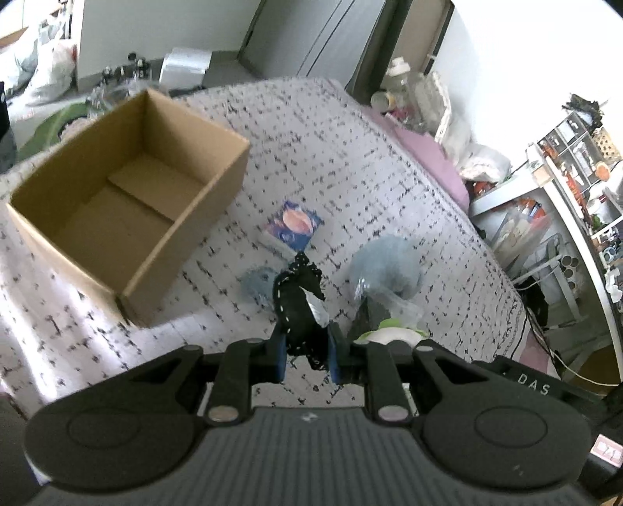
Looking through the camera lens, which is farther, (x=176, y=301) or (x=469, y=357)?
(x=469, y=357)

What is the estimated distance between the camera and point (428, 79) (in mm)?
608

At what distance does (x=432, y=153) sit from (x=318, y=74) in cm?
80.4

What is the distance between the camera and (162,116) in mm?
267

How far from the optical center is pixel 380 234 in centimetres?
42.2

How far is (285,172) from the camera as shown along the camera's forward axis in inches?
15.94

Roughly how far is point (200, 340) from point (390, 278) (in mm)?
201

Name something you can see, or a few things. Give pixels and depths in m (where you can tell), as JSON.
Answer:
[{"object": "clear plastic bag", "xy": [401, 308]}, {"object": "bed", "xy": [351, 156], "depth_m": 0.482}, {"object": "larger grey-blue plush", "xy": [386, 265], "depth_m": 0.300}, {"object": "open cardboard box", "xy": [125, 206], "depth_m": 0.273}]

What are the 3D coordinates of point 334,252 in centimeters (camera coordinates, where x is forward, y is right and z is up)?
(37.1, 3.3, 1.0)

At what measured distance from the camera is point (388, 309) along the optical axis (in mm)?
303

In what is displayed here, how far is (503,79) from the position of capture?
0.67 meters

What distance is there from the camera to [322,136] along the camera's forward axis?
1.559 ft

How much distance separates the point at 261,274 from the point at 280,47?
137.7 cm

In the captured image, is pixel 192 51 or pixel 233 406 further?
pixel 192 51

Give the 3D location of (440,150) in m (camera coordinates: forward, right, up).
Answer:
(0.651, 0.339, 0.281)

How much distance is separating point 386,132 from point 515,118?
0.58 m

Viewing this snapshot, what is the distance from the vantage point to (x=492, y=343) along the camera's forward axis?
0.43 metres

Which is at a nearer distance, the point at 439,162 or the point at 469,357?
the point at 469,357
